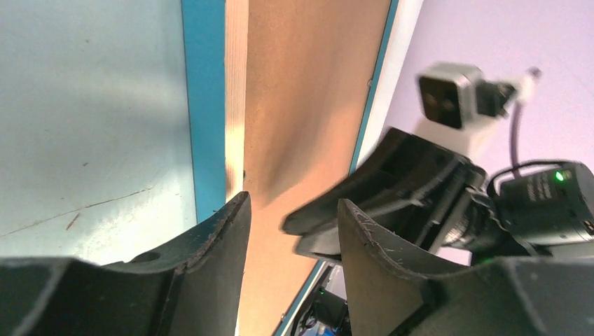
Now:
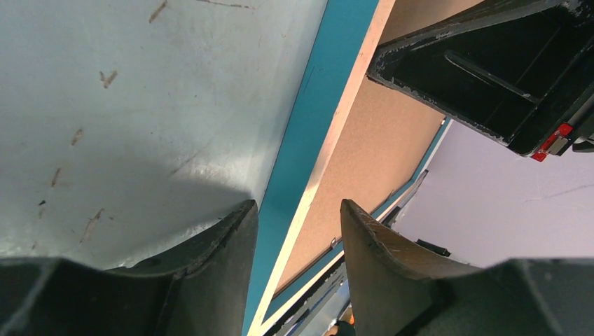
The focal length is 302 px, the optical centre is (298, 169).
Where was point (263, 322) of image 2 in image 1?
out of view
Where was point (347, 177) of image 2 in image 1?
[261, 264]
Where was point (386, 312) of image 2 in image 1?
on the gripper
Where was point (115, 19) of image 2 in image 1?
[40, 238]
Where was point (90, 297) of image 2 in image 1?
on the gripper
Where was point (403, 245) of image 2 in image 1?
on the gripper
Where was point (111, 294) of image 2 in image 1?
on the gripper
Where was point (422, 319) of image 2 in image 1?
on the gripper
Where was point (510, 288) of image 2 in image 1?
on the gripper
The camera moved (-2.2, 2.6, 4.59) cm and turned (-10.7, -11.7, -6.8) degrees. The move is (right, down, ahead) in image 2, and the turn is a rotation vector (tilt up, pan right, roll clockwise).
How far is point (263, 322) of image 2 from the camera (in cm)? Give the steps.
In image 1: out of view, so can't triangulate
Depth ≈ 21.1 cm
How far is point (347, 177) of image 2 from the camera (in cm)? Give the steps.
In image 1: (261, 264)
Lens distortion: small
Corrected for the turn = (261, 264) rotated by (10.7, 11.7, 6.8) degrees = (316, 203)
Disparity in x = 316 - 347 = -31 px
Pixels from centre = 316 - 298 = 18 px
Depth = (focal length × move right - pixels from centre × move ahead) / disparity = (302 × (-2.2) - 18 × 4.59) / (-31) = (-664.4 - 82.62) / (-31) = -747.02 / (-31) = 24.1 cm
